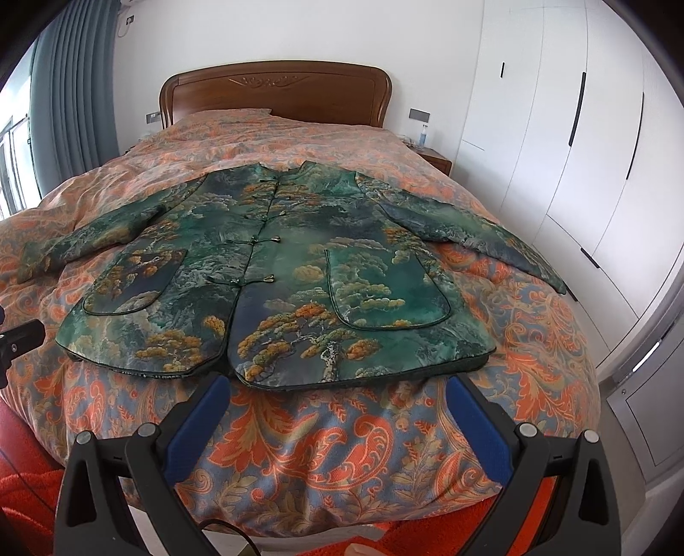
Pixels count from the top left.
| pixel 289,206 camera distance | 49.5 centimeters |
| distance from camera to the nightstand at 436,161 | 170.1 centimeters |
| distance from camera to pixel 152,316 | 24.2 centimeters |
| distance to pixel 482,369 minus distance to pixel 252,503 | 8.2 centimeters |
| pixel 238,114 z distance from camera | 129.3 centimeters |
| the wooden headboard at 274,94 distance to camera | 144.6 centimeters |
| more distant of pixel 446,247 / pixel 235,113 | pixel 235,113 |
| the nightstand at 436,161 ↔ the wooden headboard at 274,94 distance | 129.5 centimeters |
